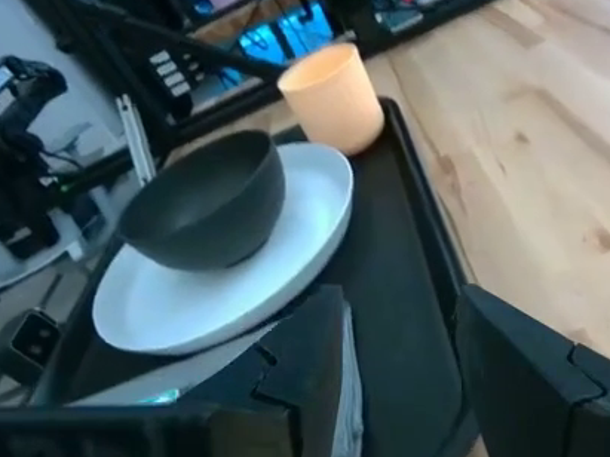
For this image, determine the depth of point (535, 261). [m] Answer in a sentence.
Measured from the camera, point (535, 261) is 0.291m away.

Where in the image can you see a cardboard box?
There isn't a cardboard box in this view.

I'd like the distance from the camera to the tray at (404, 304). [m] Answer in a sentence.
The z-distance from the camera to the tray at (404, 304) is 0.317m.

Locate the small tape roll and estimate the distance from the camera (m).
The camera can't see the small tape roll from here.

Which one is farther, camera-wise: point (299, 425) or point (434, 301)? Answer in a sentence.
Of point (299, 425) and point (434, 301), the one farther from the camera is point (434, 301).

